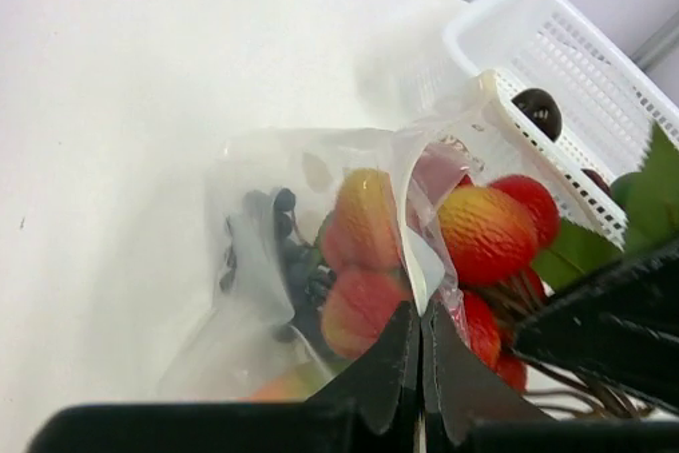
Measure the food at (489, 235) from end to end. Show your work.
Actual size ≈ 3.6 cm
Edges: (471, 186), (506, 277)
Size in pixels = √((506 - 471)² + (277 - 186)²) = 97 px
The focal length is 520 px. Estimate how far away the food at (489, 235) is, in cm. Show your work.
Depth = focal length × actual size / size in pixels = 520 × 3.6 / 97 = 19.3 cm
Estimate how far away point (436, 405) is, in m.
0.078
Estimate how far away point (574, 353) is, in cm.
18.6
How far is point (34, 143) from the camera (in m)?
0.330
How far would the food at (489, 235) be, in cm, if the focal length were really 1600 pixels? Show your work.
Depth = focal length × actual size / size in pixels = 1600 × 3.6 / 97 = 59.4 cm
